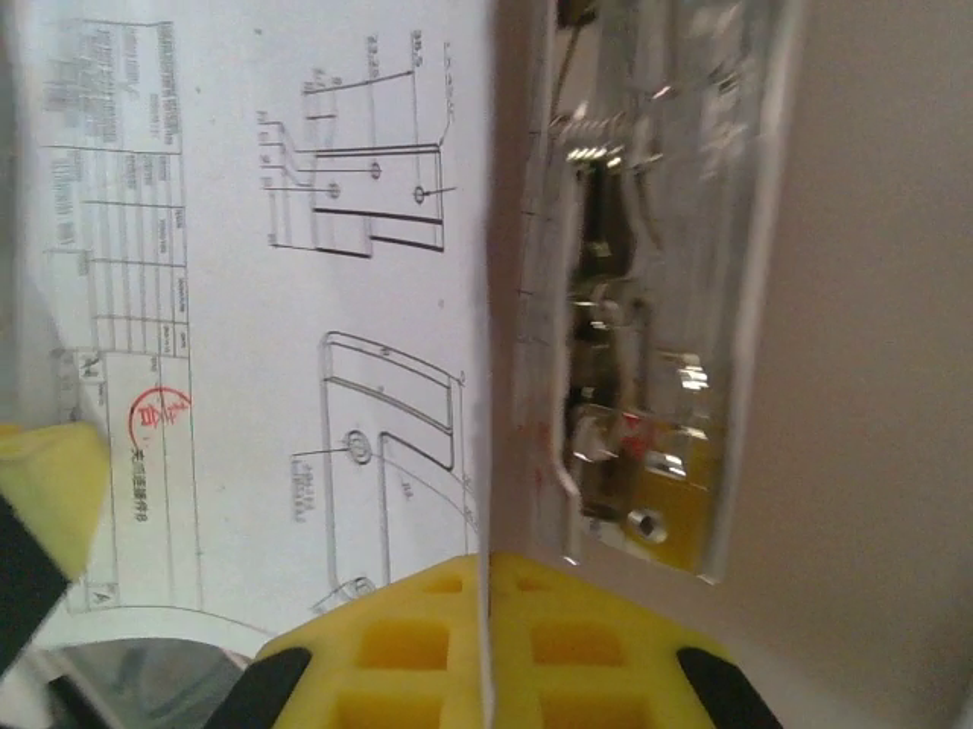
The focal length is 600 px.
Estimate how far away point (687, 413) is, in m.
0.093
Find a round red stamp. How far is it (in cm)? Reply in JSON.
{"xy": [157, 409], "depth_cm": 16.1}
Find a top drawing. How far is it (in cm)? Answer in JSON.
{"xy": [362, 183], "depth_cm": 12.2}
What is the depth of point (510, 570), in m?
0.082
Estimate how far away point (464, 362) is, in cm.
11.6
